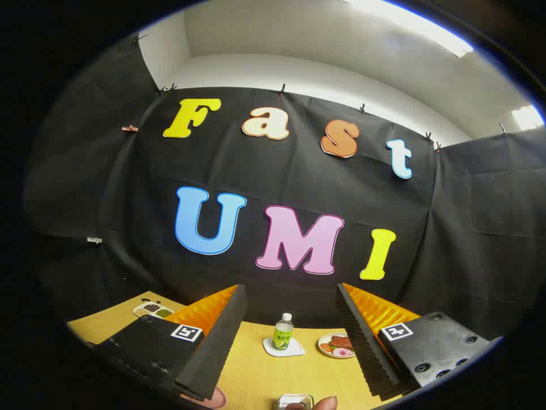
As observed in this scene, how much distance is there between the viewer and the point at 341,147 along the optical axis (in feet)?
2.669

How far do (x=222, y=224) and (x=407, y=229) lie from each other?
90.8 cm

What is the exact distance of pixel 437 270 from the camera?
637mm

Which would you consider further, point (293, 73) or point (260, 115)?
point (293, 73)

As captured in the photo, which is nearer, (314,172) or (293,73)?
(314,172)

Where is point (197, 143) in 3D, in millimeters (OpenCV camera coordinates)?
(-376, -343, 811)

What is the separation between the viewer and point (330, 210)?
30.84 inches

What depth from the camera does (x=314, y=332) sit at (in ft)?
2.068

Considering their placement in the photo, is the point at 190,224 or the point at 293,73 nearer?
the point at 190,224

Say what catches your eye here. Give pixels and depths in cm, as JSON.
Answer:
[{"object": "white coaster", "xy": [294, 351], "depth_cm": 46.4}]

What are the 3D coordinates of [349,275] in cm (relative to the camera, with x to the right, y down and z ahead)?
(34.9, 37.6, 75.7)

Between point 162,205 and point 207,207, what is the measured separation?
0.818 feet

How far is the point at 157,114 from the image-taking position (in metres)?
0.829

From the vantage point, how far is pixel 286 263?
76.5 cm

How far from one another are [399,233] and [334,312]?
0.564 meters

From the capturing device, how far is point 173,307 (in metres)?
0.663

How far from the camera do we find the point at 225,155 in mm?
808

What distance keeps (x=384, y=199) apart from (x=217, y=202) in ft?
2.547
